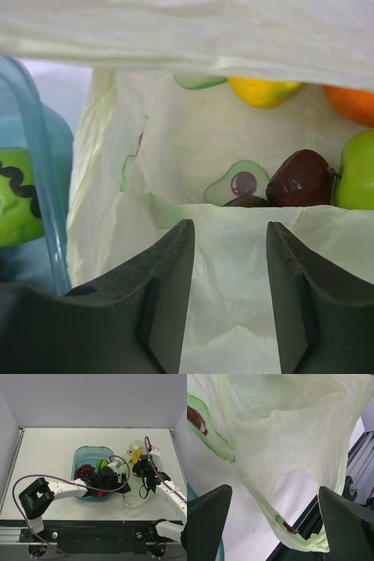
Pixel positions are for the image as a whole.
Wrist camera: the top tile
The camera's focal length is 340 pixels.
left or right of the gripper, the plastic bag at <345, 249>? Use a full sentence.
To grasp the plastic bag at <345, 249>, the jaws have to slide right.

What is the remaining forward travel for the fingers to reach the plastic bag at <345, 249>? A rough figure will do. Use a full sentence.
Looking down the gripper's axis, the fingertips are behind the plastic bag at <345, 249> by 2 cm.

